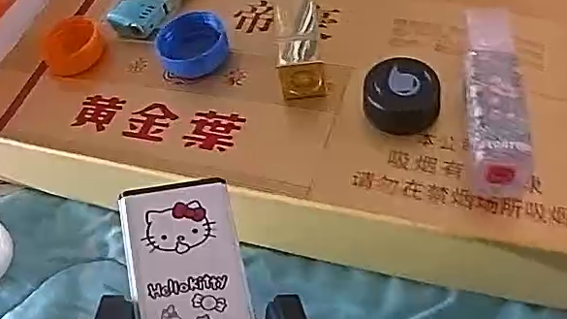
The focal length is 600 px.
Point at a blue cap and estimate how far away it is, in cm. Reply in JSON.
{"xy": [196, 44], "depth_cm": 25.8}
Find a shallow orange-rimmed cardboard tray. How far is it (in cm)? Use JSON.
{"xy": [158, 135], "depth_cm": 23.7}
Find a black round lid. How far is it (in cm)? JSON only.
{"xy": [400, 87], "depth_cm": 20.6}
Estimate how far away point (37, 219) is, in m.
0.224
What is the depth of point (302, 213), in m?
0.165
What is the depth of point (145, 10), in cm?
27.1
